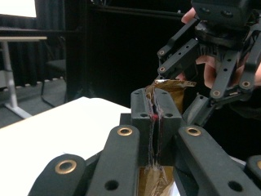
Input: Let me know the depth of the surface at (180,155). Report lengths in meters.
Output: Around 0.074 m.
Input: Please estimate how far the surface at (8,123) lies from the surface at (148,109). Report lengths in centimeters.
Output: Around 181.0 cm.
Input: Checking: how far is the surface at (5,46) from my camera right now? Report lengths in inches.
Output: Around 56.1 in.
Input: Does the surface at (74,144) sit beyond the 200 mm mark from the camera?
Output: Yes.
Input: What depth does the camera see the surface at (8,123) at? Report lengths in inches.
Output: Around 60.4 in.
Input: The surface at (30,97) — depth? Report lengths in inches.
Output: Around 79.6 in.
